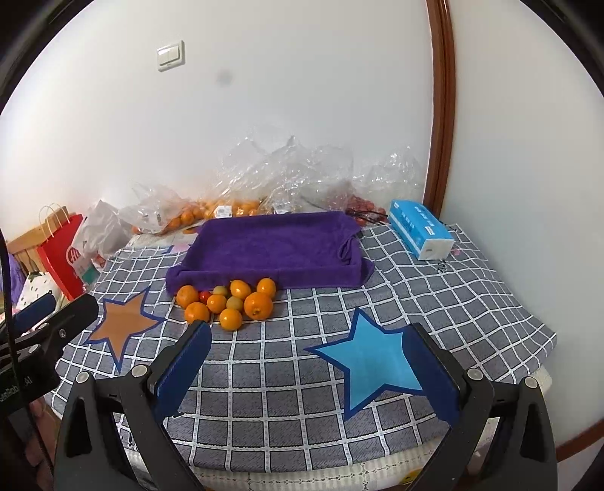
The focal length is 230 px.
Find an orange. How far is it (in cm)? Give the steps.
Pixel: (259, 304)
Edges: (258, 291), (258, 320)
Apparent span = 320 - 291 = 29 px
Actual span ≈ 4.2 cm
Distance from the camera = focal length × actual span / apparent span = 230 × 4.2 / 29 = 33.3 cm
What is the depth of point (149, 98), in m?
0.440
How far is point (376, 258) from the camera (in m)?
0.450
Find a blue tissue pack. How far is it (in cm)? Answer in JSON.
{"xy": [426, 237], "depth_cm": 39.9}
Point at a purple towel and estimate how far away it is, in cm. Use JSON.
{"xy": [296, 249], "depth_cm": 47.5}
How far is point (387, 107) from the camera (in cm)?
53.9
